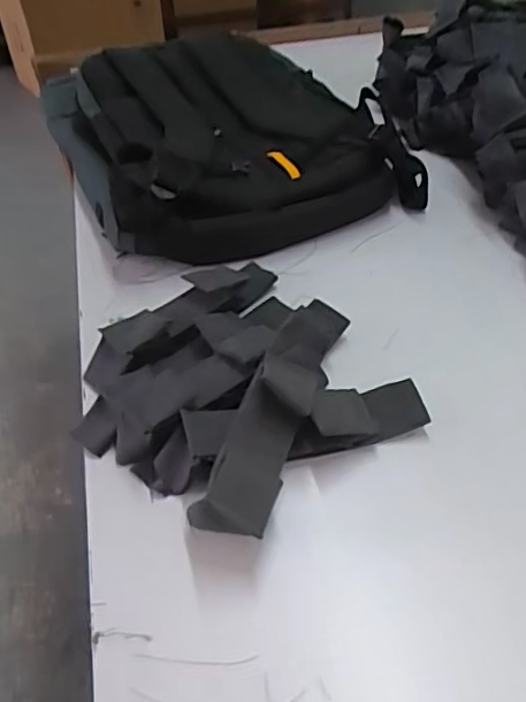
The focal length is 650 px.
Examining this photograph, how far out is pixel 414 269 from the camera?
2.242 feet

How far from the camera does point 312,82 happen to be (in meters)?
0.934

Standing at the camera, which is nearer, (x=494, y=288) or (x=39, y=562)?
(x=494, y=288)

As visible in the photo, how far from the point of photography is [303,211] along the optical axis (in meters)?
0.701

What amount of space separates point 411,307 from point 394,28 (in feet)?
1.633

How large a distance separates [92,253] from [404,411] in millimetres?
466

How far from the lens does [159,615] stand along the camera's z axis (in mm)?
424

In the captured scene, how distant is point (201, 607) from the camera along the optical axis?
1.408 ft

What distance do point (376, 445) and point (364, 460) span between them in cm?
1.6

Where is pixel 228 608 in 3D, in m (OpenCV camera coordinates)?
(-0.023, 0.169, 0.429)

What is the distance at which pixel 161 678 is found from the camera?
39.6 centimetres

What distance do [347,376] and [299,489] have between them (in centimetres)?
11.6

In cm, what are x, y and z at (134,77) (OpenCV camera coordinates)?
(-20.3, -43.1, 102.4)

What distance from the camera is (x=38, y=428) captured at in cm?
165.4

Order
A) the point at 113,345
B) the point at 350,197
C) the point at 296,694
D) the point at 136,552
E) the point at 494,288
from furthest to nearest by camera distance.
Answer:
the point at 350,197 → the point at 494,288 → the point at 113,345 → the point at 136,552 → the point at 296,694

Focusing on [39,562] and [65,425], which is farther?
[65,425]

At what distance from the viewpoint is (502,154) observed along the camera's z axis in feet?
2.252

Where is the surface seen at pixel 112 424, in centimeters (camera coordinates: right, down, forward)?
(-12.1, 5.9, 52.5)

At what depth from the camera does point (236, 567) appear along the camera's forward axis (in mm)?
451

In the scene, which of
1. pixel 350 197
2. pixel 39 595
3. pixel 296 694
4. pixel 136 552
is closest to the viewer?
pixel 296 694

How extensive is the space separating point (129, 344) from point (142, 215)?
0.181 m

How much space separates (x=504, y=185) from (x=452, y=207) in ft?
0.245
